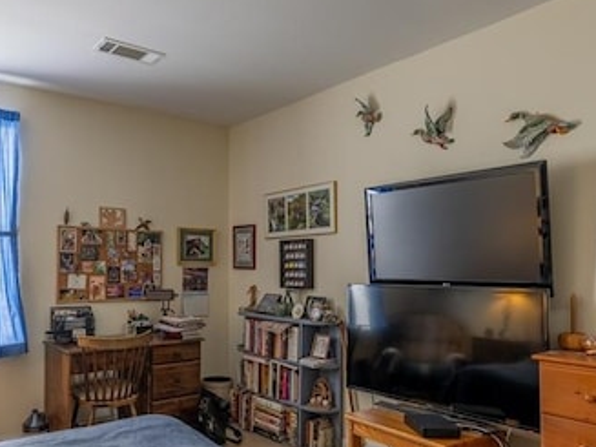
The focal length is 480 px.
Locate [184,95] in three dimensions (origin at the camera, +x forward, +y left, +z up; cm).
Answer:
(390, 94, 102)

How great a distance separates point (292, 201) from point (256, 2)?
180 cm

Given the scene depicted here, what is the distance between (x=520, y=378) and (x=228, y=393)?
2.37 m

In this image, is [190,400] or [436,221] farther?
[190,400]

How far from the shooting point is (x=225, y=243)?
4687 mm

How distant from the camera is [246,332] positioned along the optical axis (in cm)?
404

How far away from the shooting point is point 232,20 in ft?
9.16

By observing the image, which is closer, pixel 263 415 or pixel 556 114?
pixel 556 114

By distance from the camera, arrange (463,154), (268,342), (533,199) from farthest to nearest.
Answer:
(268,342)
(463,154)
(533,199)

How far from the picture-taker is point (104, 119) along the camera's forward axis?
3967 millimetres

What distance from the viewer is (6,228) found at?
3.27 m

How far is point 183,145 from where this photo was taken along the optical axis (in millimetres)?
4472

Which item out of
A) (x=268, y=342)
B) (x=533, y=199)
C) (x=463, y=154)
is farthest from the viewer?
(x=268, y=342)

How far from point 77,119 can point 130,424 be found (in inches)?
108

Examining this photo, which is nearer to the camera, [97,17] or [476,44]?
[97,17]

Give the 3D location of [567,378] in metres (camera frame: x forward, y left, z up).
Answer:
(2.27, -1.15, -0.69)

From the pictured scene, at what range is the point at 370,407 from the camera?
3.17 m

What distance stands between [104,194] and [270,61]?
5.70 feet

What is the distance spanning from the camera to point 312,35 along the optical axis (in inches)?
120

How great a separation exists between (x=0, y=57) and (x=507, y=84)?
3.11m

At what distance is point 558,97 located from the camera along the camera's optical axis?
2.81 meters

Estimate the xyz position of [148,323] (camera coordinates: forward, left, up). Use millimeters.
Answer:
(3872, 1271, -847)

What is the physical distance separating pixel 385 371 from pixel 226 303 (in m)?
2.04
